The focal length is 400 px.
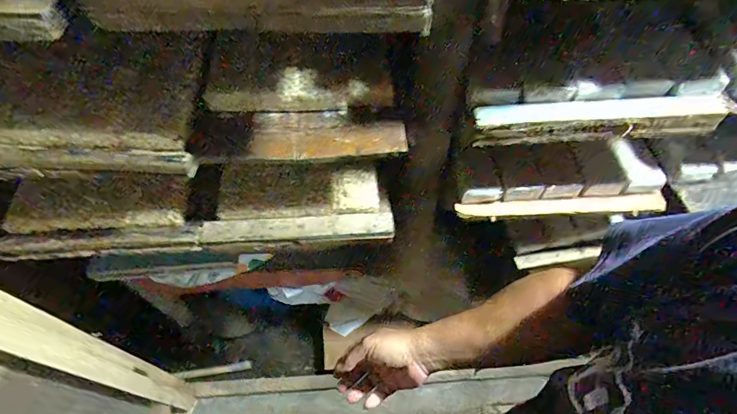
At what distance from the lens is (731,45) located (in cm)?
49.6

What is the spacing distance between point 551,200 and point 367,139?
0.363m

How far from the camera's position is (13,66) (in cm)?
49.3

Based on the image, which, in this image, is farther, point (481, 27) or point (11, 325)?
point (11, 325)

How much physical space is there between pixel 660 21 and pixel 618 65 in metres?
0.067

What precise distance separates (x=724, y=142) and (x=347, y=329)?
1.040 m

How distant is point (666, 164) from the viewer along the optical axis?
27.08 inches

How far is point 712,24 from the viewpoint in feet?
1.486

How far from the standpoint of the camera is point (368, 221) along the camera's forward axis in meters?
0.662

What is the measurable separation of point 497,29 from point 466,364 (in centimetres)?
39.8

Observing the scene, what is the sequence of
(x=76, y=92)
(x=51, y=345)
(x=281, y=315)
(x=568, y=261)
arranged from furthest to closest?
(x=281, y=315), (x=568, y=261), (x=51, y=345), (x=76, y=92)

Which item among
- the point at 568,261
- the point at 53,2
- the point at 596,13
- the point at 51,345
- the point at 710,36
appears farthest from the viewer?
the point at 568,261

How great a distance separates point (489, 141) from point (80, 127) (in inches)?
23.06

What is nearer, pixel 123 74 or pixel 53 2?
pixel 53 2

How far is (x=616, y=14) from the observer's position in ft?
1.358

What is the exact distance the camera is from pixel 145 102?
0.567m

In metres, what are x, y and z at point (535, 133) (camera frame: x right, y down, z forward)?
(0.229, -0.100, 0.547)

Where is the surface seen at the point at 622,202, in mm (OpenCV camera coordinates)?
(446, -7, 702)

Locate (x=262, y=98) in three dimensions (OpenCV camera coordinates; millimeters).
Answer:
(-150, -153, 564)

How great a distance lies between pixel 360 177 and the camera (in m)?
0.682

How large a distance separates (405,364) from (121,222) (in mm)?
531

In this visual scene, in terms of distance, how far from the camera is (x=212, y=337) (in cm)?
118.3

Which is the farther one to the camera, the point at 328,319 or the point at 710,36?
the point at 328,319
